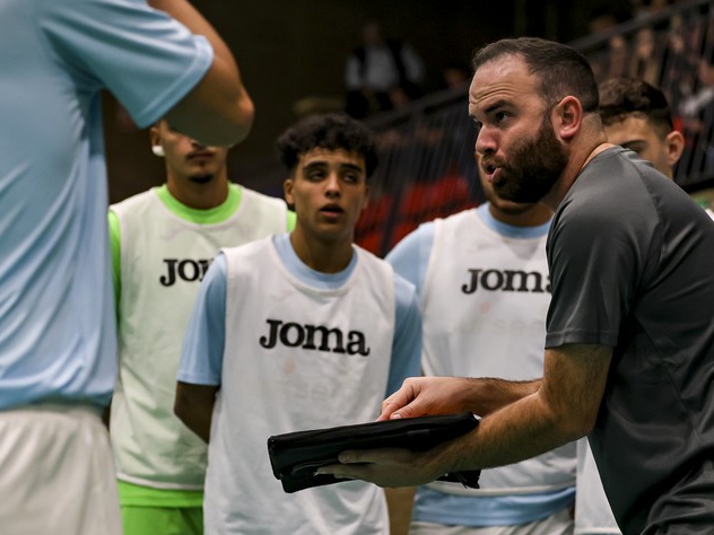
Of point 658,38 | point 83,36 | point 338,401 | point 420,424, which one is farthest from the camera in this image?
point 658,38

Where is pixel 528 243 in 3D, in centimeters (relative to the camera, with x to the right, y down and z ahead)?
(64, -9, 535)

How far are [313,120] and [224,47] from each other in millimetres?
2803

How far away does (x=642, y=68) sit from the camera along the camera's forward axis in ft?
37.9

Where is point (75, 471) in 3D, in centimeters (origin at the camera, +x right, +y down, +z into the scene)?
(-47, 34, 243)

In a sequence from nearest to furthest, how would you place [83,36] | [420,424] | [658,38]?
[83,36]
[420,424]
[658,38]

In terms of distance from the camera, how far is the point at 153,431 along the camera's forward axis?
5.30 metres

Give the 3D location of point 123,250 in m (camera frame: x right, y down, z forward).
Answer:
(-0.88, -0.07, 5.47)

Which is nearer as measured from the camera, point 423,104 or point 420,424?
point 420,424

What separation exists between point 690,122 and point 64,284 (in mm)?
8718

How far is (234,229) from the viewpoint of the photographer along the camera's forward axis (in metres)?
5.65

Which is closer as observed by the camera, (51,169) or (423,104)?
(51,169)

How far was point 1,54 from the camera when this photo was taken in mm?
2455

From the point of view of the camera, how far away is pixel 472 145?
12.2m

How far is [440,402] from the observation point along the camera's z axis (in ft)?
11.4

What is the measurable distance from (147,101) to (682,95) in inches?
352

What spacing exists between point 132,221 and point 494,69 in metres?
2.34

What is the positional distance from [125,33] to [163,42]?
65mm

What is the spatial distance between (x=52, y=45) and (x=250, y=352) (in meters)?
2.52

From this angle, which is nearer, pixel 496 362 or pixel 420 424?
pixel 420 424

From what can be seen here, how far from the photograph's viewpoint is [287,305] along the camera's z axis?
16.3 ft

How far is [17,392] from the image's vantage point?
7.84ft

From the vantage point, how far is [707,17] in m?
11.2
